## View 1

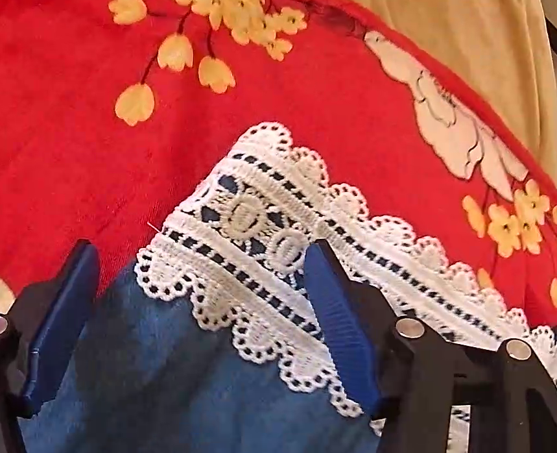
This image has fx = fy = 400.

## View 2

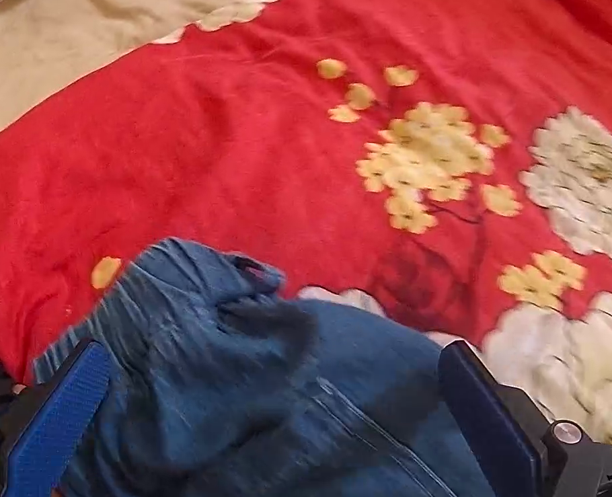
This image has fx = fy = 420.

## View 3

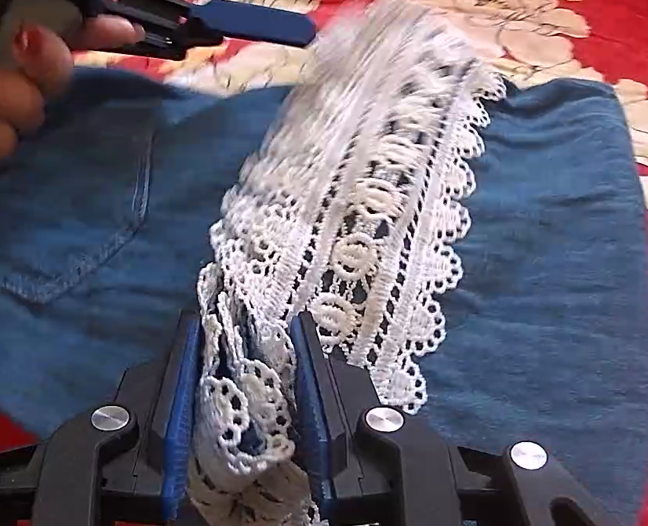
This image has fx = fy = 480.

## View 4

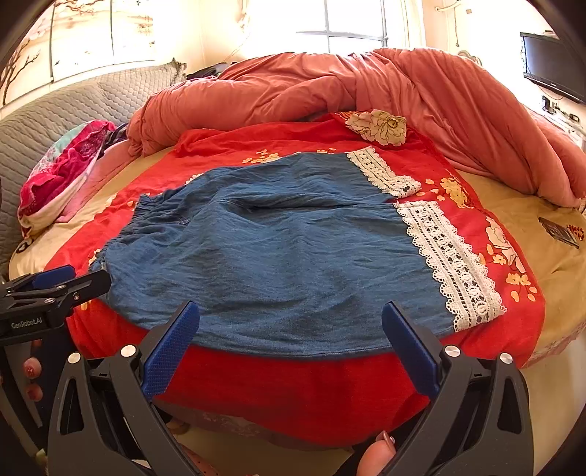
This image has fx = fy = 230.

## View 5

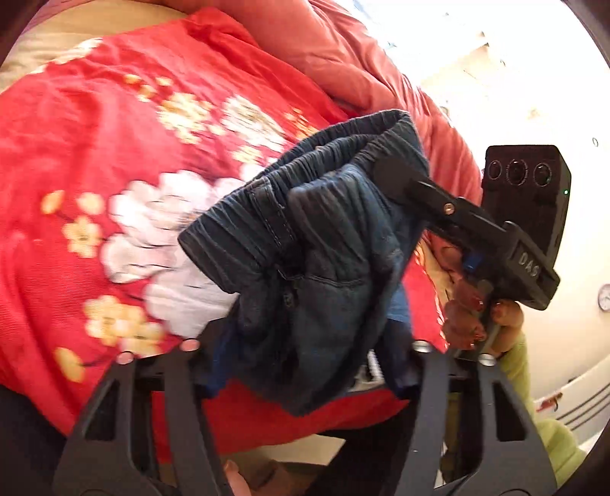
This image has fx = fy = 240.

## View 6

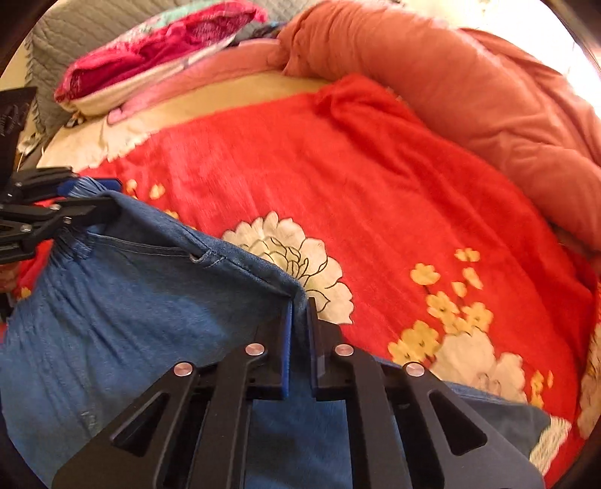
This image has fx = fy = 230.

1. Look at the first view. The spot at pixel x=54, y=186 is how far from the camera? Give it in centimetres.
12.6
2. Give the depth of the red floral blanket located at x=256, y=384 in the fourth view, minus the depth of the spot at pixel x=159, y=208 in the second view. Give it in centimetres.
-4.2
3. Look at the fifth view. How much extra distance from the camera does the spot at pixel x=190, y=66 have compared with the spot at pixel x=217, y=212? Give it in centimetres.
14.4
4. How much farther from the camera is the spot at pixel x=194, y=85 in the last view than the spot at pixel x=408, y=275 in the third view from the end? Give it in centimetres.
25.8
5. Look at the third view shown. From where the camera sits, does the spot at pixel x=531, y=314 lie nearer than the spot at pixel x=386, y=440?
no
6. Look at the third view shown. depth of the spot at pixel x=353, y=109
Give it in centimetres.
17.1
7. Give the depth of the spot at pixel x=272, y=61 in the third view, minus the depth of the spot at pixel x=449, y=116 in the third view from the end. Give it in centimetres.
-11.7
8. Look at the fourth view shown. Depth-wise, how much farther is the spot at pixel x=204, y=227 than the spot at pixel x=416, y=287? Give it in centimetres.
8.0
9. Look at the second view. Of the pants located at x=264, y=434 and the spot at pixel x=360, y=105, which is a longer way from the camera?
spot at pixel x=360, y=105
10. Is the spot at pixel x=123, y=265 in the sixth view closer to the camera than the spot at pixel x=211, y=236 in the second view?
yes
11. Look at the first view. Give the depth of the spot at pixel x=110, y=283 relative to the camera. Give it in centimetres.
11.4
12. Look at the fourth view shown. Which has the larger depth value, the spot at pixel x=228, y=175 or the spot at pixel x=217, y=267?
spot at pixel x=228, y=175
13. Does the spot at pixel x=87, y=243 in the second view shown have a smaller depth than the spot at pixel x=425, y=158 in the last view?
yes
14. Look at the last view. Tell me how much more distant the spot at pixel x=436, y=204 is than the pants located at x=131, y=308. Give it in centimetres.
9.4
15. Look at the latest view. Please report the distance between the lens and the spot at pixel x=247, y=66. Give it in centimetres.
52.7
